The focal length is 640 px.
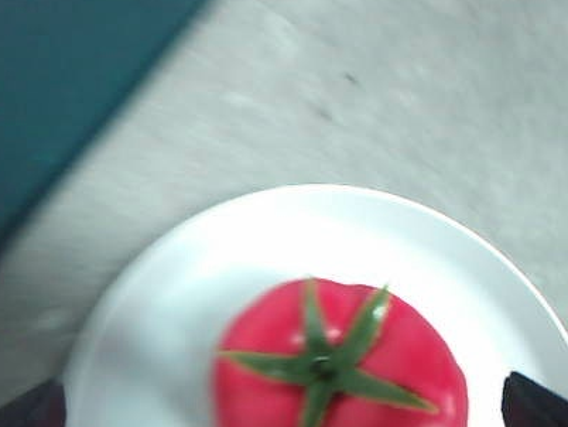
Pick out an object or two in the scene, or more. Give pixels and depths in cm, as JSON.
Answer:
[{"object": "plate", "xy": [163, 311], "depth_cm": 24.8}, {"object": "tomato", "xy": [338, 403], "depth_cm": 17.6}]

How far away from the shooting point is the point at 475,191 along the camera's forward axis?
0.934 feet

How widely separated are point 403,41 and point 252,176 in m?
0.106

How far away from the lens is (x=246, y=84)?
0.302 meters

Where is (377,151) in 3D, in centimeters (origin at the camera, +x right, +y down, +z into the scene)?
(4.2, -2.8, 29.0)

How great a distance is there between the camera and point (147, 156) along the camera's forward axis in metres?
0.283

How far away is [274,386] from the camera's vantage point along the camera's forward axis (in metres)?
0.179

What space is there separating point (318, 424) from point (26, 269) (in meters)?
0.146

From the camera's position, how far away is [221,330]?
248 mm

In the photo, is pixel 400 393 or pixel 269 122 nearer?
pixel 400 393

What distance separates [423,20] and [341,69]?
0.172 ft

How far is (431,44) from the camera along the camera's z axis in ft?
1.045

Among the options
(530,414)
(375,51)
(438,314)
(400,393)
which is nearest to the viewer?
(530,414)

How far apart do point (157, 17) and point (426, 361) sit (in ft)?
0.692

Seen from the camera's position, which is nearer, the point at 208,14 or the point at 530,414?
the point at 530,414

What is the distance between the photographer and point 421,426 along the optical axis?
0.174 m

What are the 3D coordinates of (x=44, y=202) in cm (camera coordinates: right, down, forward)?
(-10.1, -0.4, 27.1)

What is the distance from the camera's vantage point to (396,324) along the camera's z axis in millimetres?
189
